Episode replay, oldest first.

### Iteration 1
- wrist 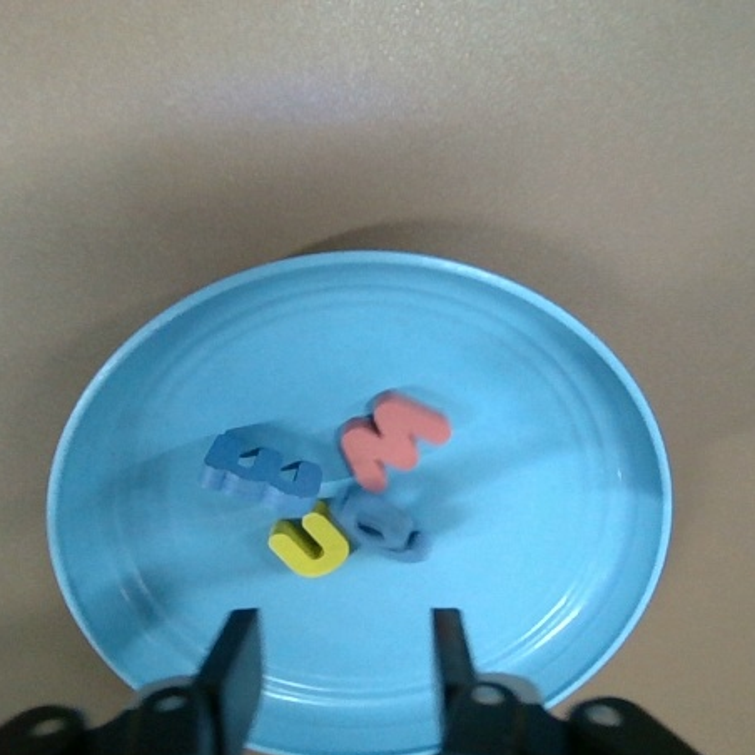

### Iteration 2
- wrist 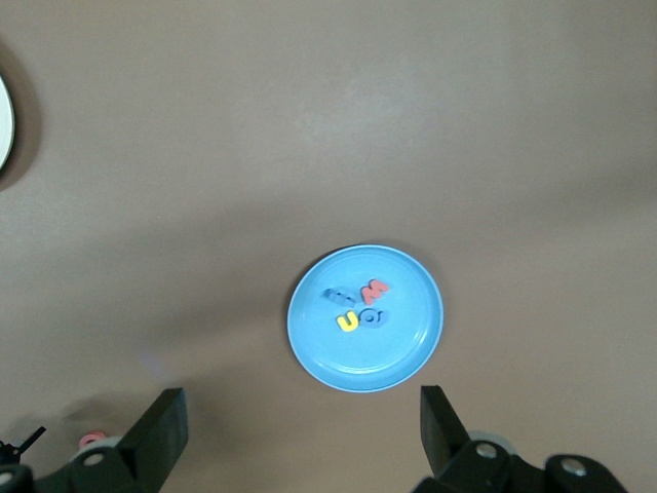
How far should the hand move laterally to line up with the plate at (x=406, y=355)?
4.5 inches to the right
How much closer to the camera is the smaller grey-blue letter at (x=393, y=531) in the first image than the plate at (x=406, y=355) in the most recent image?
12.2 inches
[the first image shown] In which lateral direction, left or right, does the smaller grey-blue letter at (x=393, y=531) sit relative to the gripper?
Right
